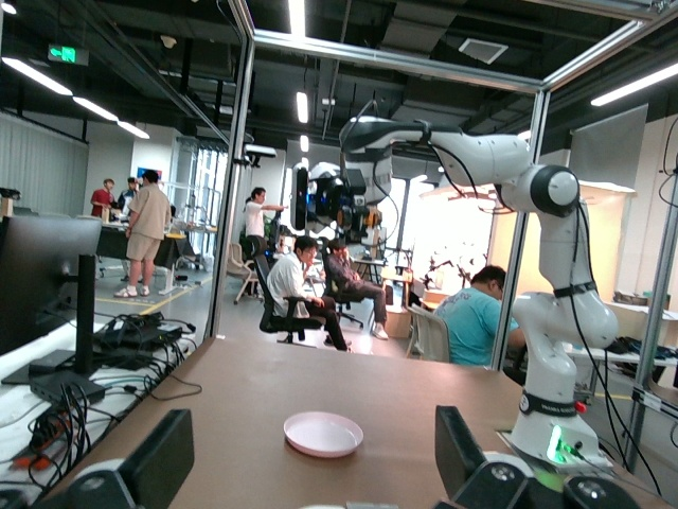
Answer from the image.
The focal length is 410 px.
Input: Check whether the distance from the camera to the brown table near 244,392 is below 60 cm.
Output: Nope
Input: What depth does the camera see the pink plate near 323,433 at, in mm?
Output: 944 mm
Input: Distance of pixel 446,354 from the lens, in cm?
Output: 213.0 cm
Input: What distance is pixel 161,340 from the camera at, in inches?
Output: 52.7 in
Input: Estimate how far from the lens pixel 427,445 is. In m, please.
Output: 0.977 m
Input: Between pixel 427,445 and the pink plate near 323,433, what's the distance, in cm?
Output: 25.3 cm
